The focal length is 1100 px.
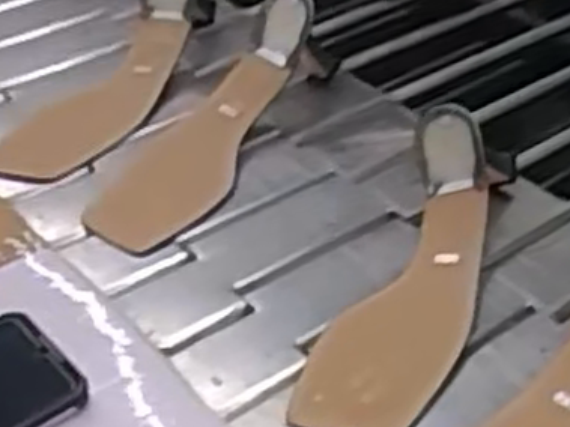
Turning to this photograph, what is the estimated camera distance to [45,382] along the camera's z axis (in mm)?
550

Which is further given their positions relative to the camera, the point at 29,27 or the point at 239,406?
the point at 29,27

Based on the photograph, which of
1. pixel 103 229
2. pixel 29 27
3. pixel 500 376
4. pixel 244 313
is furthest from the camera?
pixel 29 27

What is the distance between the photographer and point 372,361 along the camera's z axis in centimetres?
60.8

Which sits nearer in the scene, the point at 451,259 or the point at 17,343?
the point at 17,343

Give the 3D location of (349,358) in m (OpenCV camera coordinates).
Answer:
(0.036, 0.081, 0.615)

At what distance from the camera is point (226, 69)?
0.856 metres

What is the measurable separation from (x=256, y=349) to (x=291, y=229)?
0.114m

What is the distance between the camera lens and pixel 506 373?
23.84 inches

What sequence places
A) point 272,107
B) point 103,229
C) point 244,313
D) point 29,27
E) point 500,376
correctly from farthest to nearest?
point 29,27 > point 272,107 > point 103,229 > point 244,313 > point 500,376

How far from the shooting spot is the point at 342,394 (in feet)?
1.943

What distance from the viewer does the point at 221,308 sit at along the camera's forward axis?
66.7 cm

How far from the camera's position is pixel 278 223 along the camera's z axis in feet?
2.409

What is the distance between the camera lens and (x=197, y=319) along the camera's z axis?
66.2 centimetres

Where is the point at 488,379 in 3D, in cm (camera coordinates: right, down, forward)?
(11.3, 9.3, 60.5)

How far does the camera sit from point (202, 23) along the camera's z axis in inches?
37.12

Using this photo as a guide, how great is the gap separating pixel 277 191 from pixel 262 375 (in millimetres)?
174

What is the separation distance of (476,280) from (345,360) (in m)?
0.101

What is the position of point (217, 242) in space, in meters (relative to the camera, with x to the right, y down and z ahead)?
(-0.043, 0.019, 0.715)

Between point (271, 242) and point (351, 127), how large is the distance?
0.149m

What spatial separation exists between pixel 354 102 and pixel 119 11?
256mm

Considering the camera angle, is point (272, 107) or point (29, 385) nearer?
point (29, 385)

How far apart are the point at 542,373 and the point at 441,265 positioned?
0.103 m
